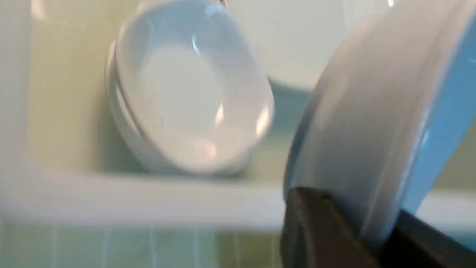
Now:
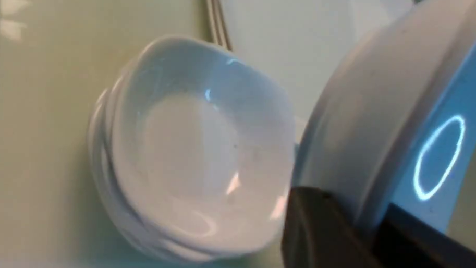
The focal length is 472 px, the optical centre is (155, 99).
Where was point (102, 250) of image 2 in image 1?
[120, 168]
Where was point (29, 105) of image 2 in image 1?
[54, 50]
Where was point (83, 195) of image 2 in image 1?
[102, 125]
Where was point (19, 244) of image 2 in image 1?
[52, 161]
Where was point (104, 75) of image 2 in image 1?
[117, 27]
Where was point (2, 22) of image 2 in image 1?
out of view
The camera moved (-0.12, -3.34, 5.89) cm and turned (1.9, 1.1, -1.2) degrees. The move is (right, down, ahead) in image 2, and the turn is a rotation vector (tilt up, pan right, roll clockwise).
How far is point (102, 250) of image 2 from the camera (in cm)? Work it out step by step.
In image 1: (120, 168)
Lens distortion: small
Without the rotation = (120, 168) rotated by (-1.9, -1.1, 1.2) degrees = (109, 183)
Shift in y = 183 - 250 = -67 px
Pixels from centre = 183 - 99 = 84 px
Depth = (focal length * move down - pixels from centre * move ahead) / shift = (472 * (-3.34) - 84 * 5.89) / (-67) = (-1576.48 - 494.76) / (-67) = -2071.24 / (-67) = 30.9 cm
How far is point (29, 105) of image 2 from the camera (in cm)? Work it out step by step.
In image 1: (54, 50)
Lens distortion: small
Without the rotation = (54, 50) rotated by (-1.9, -1.1, 1.2) degrees = (46, 63)
Shift in y = 63 - 105 = -42 px
Pixels from centre = 63 - 99 = -36 px
Depth = (focal length * move down - pixels from centre * move ahead) / shift = (472 * (-3.34) - (-36) * 5.89) / (-42) = (-1576.48 - (-212.04)) / (-42) = -1364.44 / (-42) = 32.5 cm
